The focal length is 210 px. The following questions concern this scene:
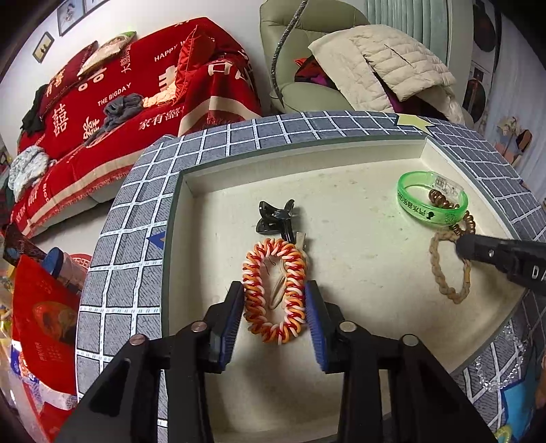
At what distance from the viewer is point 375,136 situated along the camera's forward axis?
0.192 meters

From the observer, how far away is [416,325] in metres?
0.106

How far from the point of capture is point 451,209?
0.430 ft

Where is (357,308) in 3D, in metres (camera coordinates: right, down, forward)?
(0.052, 0.048, 0.121)

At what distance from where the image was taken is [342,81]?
494mm

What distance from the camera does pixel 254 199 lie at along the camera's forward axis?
188 mm

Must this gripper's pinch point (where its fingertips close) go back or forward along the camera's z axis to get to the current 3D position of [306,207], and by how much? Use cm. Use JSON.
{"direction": "forward", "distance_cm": 4.5}

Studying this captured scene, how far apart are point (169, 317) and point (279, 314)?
0.066m

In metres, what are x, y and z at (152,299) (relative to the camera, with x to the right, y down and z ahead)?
(-0.096, 0.051, 0.138)

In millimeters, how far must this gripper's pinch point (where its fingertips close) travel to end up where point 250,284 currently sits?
17

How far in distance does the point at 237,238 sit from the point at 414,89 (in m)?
0.609

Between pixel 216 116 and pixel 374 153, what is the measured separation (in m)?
0.650

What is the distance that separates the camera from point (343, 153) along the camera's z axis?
0.649 ft

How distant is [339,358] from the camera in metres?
0.065

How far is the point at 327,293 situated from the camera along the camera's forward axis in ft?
0.424

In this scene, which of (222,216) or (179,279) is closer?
(179,279)

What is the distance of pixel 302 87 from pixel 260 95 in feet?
2.881

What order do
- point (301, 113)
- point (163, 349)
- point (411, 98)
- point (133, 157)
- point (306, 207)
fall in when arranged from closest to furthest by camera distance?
point (163, 349), point (306, 207), point (301, 113), point (411, 98), point (133, 157)

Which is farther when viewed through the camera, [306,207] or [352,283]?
[306,207]

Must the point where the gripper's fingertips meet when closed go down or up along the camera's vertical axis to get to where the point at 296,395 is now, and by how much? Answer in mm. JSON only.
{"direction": "down", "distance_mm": 57}

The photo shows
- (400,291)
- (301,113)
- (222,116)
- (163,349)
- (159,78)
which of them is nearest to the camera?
(163,349)

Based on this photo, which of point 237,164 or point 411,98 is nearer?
point 237,164

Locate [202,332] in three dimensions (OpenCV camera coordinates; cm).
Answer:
(-2.9, 3.9, 7.3)

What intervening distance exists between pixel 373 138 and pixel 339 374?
0.713 ft

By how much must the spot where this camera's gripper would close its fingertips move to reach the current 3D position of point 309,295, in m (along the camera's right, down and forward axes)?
(0.018, -0.002, -0.025)

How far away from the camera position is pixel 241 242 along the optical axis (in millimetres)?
160

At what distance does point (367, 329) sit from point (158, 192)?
0.246 m
